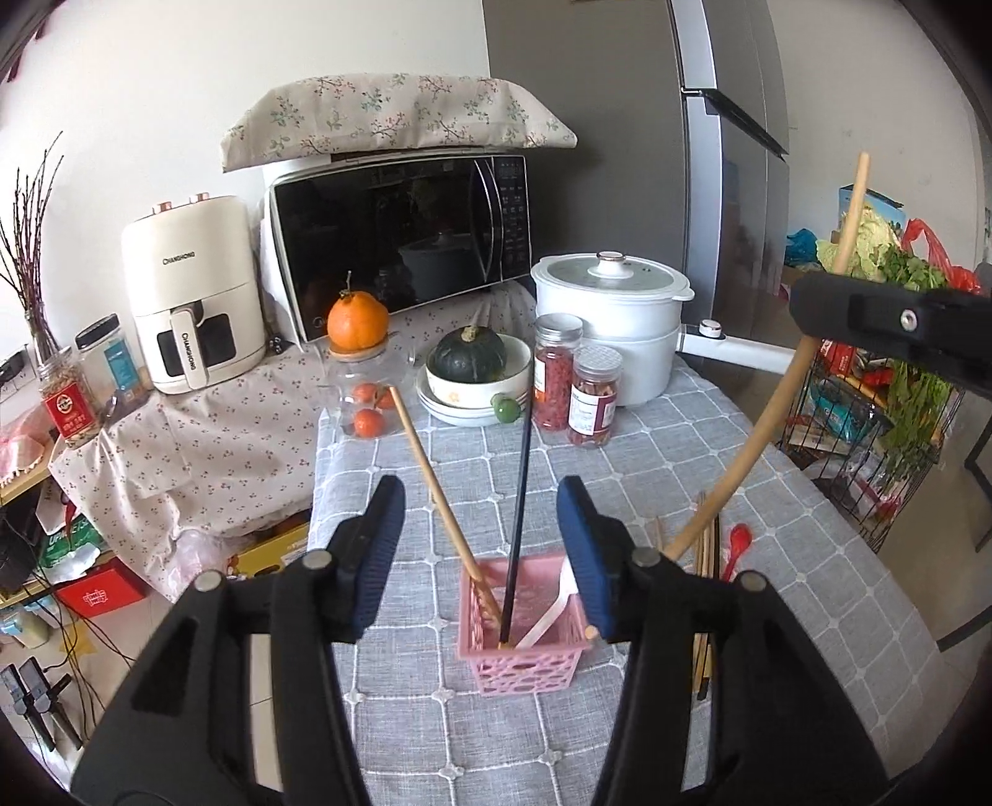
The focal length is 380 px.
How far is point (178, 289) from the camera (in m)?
0.413
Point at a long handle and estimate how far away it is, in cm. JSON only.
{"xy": [452, 527], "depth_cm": 22.6}
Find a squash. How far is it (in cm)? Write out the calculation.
Position in the image: (470, 354)
Opposite edges: (431, 354), (505, 354)
Apparent span = 505 - 431 = 74 px
Real span ~ 10.2 cm
Distance from the camera = focal length * real span / apparent span = 380 * 10.2 / 74 = 52.4 cm
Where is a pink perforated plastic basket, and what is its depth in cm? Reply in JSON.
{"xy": [545, 667], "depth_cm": 18.8}
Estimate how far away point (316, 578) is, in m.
0.069
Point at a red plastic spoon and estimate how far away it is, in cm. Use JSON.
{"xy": [742, 535], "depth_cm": 31.0}
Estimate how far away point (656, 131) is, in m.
0.538
